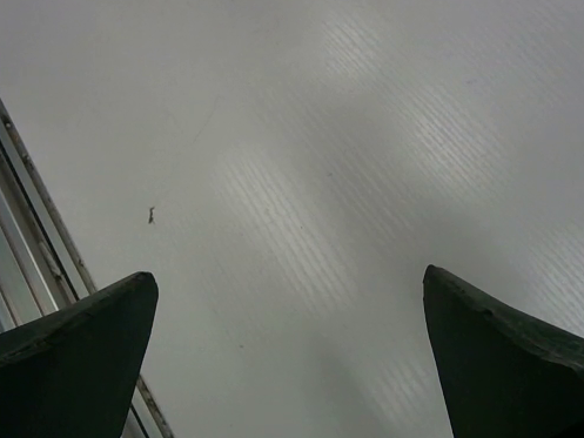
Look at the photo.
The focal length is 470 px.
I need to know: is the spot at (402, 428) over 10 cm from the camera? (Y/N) Y
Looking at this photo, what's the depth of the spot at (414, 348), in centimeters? around 25.2 cm
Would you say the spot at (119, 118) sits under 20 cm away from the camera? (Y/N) N
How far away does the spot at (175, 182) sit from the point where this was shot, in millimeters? around 329 mm
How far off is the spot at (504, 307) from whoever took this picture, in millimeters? around 105 mm
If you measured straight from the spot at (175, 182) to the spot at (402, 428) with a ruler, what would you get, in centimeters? around 21.4 cm
